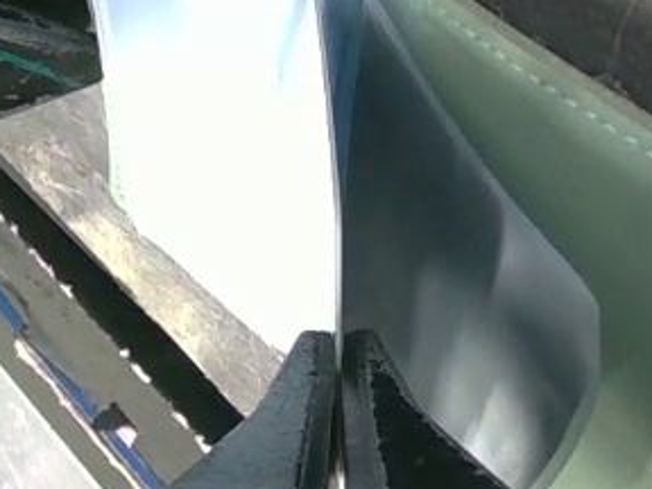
Q: What distance is pixel (x=512, y=41) from the camera at?
A: 5.2 in
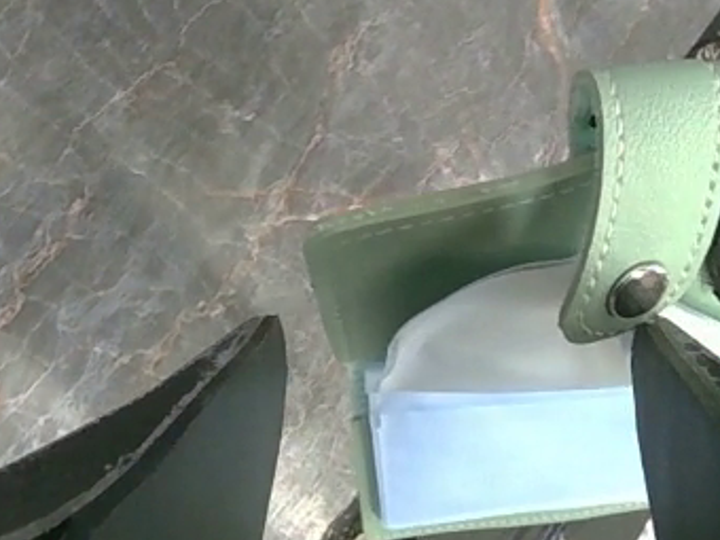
Q: What distance is pixel (x=670, y=191) from the camera at?
A: 4.8 in
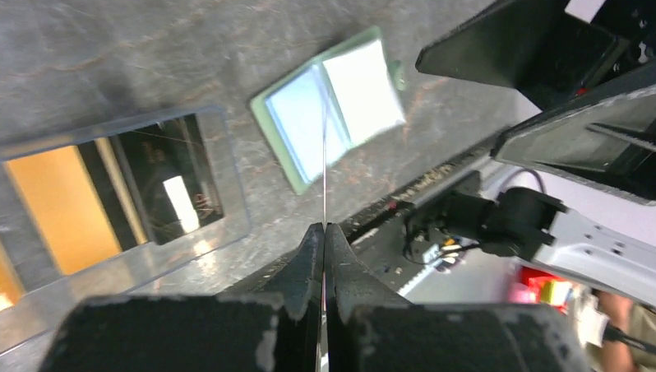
Q: What distance is pixel (x=42, y=85) from the camera at?
A: 8.5 in
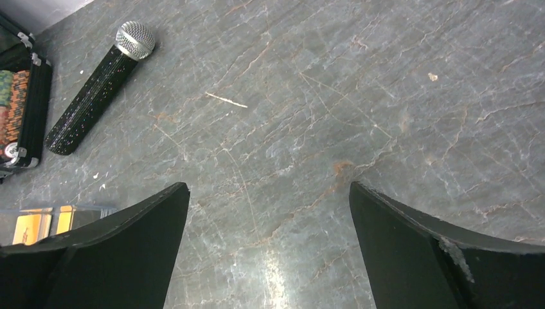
Q: What distance is pixel (x=218, y=51) from the camera at?
A: 14.8 in
